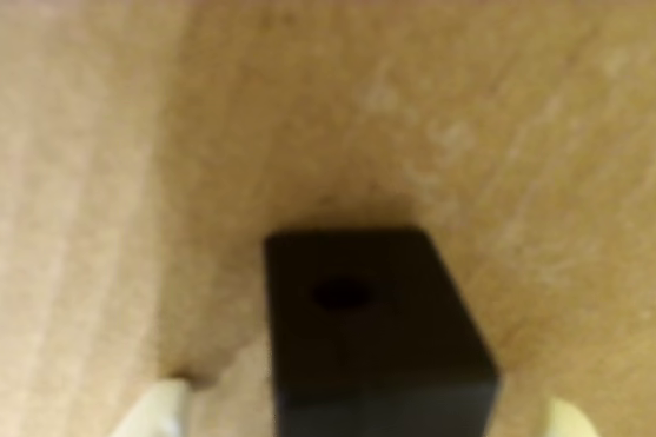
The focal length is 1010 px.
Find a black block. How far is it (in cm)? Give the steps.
Pixel: (384, 371)
Edge pixels: (276, 403), (495, 391)
Span in pixels = √((495 - 276)² + (403 - 391)²) = 219 px
True span ≈ 1.2 cm
Depth = focal length · true span / span in pixels = 1010 · 1.2 / 219 = 5.5 cm
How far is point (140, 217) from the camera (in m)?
0.071
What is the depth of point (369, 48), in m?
0.061
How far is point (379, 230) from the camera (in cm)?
7.3
